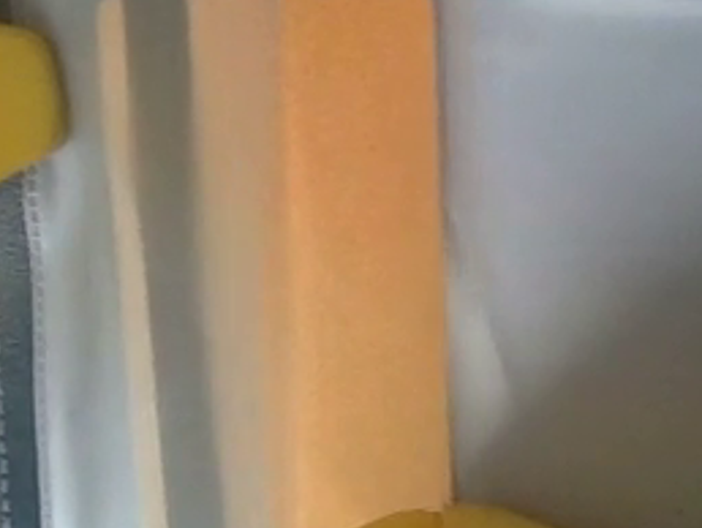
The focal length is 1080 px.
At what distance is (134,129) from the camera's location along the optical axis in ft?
0.419

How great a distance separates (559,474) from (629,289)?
0.063ft

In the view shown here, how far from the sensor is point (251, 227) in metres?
0.115

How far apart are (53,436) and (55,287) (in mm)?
23

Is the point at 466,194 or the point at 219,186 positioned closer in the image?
the point at 466,194

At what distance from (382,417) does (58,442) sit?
2.54 inches

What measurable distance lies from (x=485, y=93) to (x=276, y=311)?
1.45 inches

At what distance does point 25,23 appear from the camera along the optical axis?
0.452 ft

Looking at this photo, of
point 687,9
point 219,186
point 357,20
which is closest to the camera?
point 687,9

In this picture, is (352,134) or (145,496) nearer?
(352,134)

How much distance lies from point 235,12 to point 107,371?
0.055m

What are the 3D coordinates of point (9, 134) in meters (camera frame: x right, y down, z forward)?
(-0.041, -0.016, 0.132)

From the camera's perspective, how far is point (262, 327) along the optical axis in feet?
0.388

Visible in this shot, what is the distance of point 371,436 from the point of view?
10.8 centimetres

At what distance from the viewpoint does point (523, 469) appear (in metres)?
0.098

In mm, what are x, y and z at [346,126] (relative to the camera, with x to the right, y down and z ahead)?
(0, -13, 101)

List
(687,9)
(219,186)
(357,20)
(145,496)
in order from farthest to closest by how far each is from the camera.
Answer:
(145,496)
(219,186)
(357,20)
(687,9)

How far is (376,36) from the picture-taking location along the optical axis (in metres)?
0.096

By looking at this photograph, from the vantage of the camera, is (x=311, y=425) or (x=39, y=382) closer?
(x=311, y=425)

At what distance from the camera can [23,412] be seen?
0.508 feet

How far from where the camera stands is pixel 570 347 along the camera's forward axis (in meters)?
0.091

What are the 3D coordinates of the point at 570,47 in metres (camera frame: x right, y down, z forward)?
(0.017, -0.017, 0.084)
